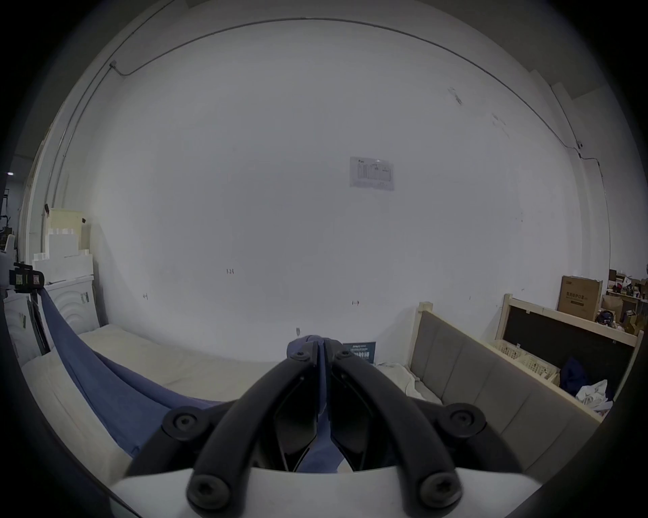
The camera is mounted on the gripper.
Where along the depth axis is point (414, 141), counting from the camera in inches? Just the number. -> 33
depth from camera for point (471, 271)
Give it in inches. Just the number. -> 36
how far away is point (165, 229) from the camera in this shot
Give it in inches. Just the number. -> 32
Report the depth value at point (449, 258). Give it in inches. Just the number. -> 35
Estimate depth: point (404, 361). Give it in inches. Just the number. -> 36
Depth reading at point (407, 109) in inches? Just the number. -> 33
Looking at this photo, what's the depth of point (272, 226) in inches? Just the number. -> 33
